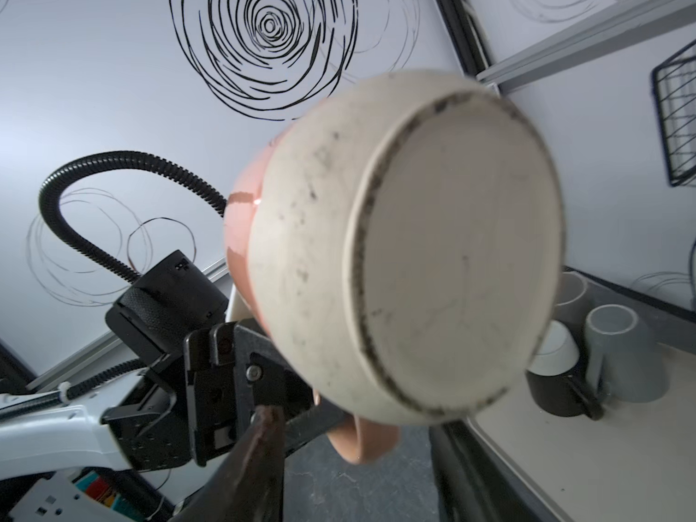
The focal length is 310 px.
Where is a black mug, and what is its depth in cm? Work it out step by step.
Location: (562, 393)
Edges: (529, 388), (582, 367)
Span in pixels = sqrt((582 - 529)**2 + (388 - 367)**2) = 57 px
True span ~ 7.6 cm
Distance from the camera = focal length * true span / span in pixels = 310 * 7.6 / 57 = 41.3 cm
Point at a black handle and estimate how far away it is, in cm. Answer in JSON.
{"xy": [592, 407], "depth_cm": 38.3}
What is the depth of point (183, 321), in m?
0.224
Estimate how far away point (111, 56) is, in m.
0.513
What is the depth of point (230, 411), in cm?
17.2
